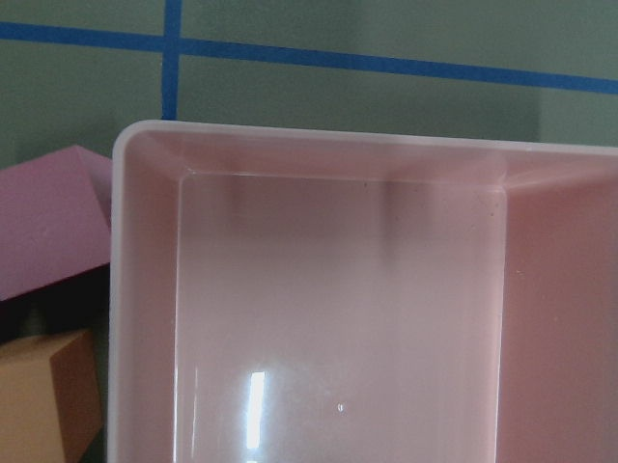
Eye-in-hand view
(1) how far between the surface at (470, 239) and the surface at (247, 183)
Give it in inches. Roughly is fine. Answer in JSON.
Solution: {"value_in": 6}
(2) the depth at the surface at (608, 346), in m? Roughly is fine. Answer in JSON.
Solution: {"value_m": 0.24}
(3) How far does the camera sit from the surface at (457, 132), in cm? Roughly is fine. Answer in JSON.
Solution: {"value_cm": 31}
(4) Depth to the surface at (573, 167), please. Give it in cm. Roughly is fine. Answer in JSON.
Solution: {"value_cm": 24}
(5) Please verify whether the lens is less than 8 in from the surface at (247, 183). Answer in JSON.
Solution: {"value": false}
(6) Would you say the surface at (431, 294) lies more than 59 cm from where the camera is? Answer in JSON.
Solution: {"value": false}
